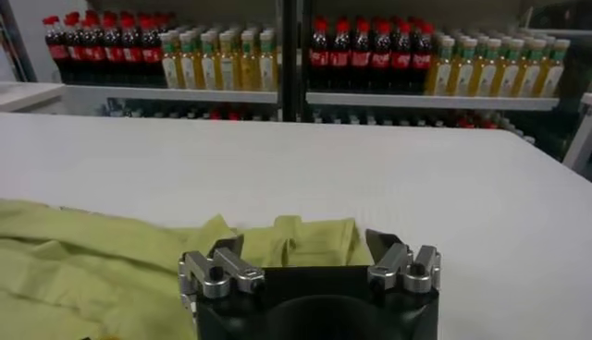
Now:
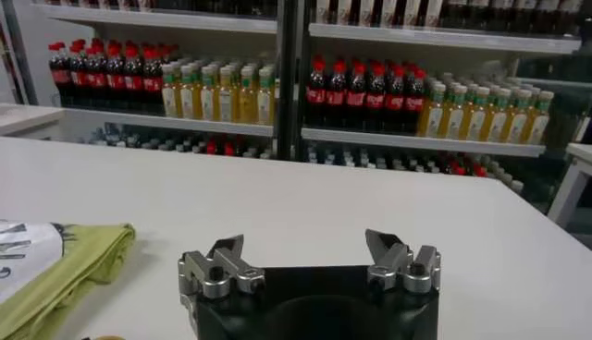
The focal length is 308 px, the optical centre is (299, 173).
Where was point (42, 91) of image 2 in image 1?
[41, 69]
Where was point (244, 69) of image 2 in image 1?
[244, 34]
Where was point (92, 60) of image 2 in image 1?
[89, 33]
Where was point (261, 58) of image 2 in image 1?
[261, 22]
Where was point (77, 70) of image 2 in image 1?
[73, 44]
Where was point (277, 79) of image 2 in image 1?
[279, 46]
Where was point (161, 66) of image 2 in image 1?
[159, 35]
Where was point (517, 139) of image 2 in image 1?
[529, 93]
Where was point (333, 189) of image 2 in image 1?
[343, 147]
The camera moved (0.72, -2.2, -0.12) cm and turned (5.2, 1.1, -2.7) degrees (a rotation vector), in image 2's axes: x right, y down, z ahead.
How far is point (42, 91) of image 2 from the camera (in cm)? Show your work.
Match in image 1: (41, 69)
Lens distortion: small
With the camera's turn undone = (41, 69) rotated by (-5.2, -1.1, 2.7) degrees = (43, 86)
Disparity in y = 86 - 91 = -5 px, too small to triangulate
Depth ≈ 177.0 cm
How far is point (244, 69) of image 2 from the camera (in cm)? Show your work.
Match in image 1: (244, 34)
Lens distortion: small
With the camera's turn undone = (244, 34) rotated by (-5.2, -1.1, 2.7) degrees = (246, 64)
Disparity in y = 64 - 69 = -5 px, too small to triangulate
Depth ≈ 109.6 cm
